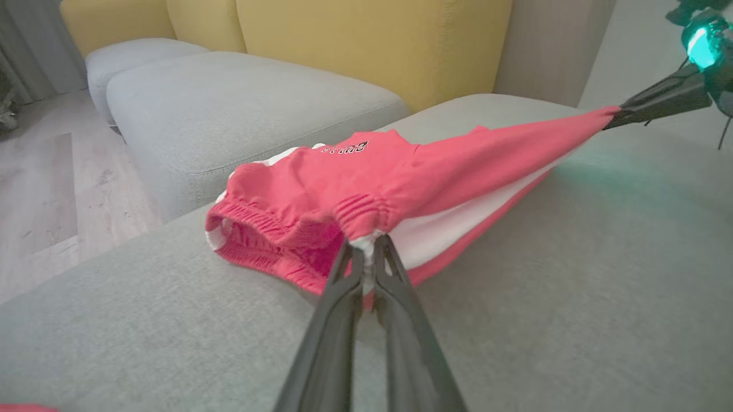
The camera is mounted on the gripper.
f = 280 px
More than 430mm between the camera and the spot at pixel [590, 173]? (yes/no)
no
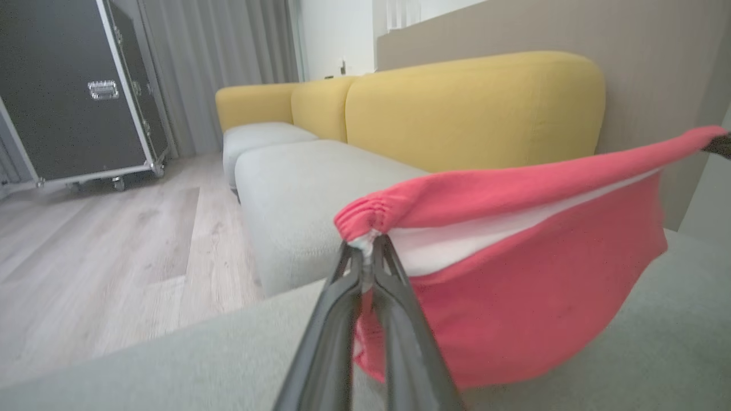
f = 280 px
More than 700mm between the camera and the spot at pixel [59, 57]? (yes/no)
yes
